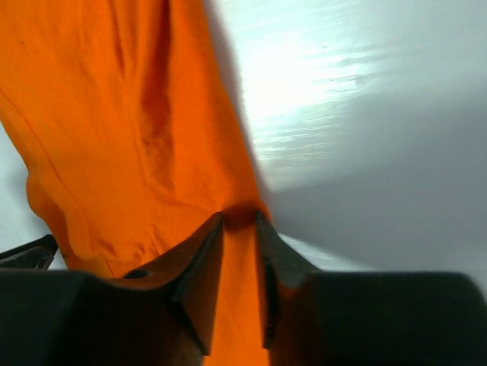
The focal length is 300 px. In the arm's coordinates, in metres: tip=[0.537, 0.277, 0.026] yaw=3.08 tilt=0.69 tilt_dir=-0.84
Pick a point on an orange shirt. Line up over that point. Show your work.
Orange shirt: pixel (137, 114)
Where the gripper would land: (239, 218)
Error right in the picture: about -0.054 m
Error up in the picture: about 0.048 m
Picture right, in the arm's axes = (cos(yaw), sin(yaw)) = (cos(3.08), sin(3.08)) = (-0.998, 0.062)
Picture up, in the arm's axes = (-sin(yaw), cos(yaw)) = (-0.062, -0.998)
Move = error right * picture right + error up * picture up = -0.054 * (-0.998, 0.062) + 0.048 * (-0.062, -0.998) = (0.051, -0.051) m
New position = tip + move = (0.537, 0.277) + (0.051, -0.051) = (0.588, 0.226) m
Distance to move = sqrt(0.051^2 + (-0.051)^2) = 0.072 m
Lined up before moving (within 0.02 m)? 0.072 >= 0.02, so no
